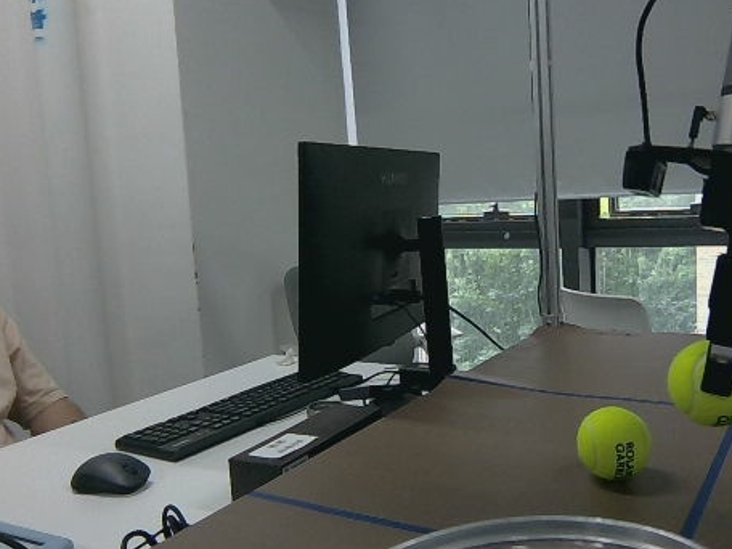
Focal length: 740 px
Once the picture is rotated 180 degrees, which would have the larger top-origin y pixel value, the yellow tennis ball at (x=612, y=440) or the monitor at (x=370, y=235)?

the monitor

In a Ken Burns effect going from the monitor to the yellow tennis ball, does the view drift left or right?

right

In OpenGL-style texture coordinates with v = 0 at the bottom of the image, which has the smaller v, the yellow tennis ball or the monitor?

the yellow tennis ball

Would the lens need a shorter focus distance for the yellow tennis ball than for the monitor?

yes

Which direction, left or right, is a sideways-moving arm going if it passes over the monitor before the yellow tennis ball?

right

Does reaching the monitor with the camera take a longer move than reaching the yellow tennis ball?

yes

